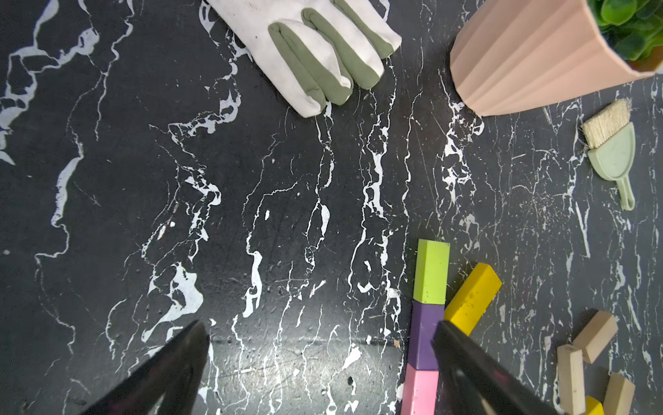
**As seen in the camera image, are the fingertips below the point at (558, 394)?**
No.

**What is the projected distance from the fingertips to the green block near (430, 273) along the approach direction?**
The green block near (430, 273) is 120 millimetres ahead.

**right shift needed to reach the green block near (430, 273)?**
Yes.

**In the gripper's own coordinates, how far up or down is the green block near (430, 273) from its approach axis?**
Shift 81 millimetres down.

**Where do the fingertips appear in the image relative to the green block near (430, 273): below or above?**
The fingertips appear below the green block near (430, 273) in the image.

